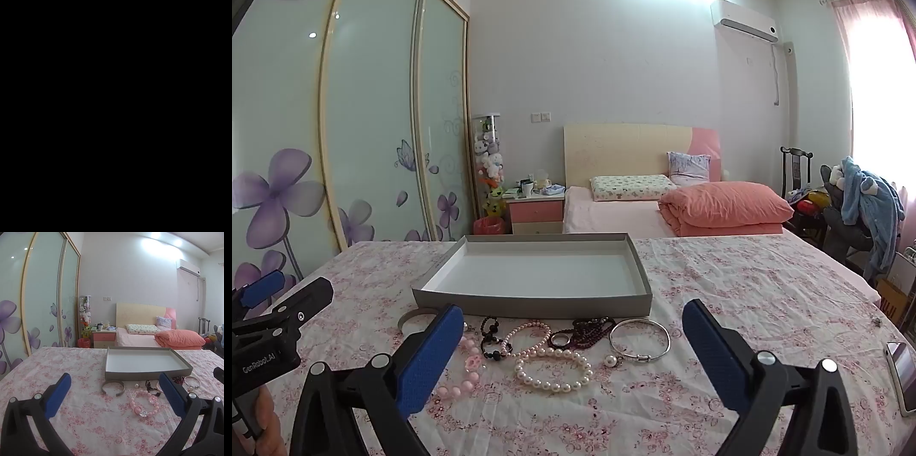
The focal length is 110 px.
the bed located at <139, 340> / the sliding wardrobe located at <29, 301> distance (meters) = 1.6
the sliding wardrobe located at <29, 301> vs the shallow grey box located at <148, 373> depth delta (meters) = 0.4
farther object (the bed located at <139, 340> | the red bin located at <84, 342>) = red bin
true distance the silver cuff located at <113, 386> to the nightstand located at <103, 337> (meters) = 1.8
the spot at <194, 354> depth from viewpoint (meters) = 0.5
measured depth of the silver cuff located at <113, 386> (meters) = 0.3
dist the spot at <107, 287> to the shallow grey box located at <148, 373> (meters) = 2.2
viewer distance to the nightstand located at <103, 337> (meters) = 2.1
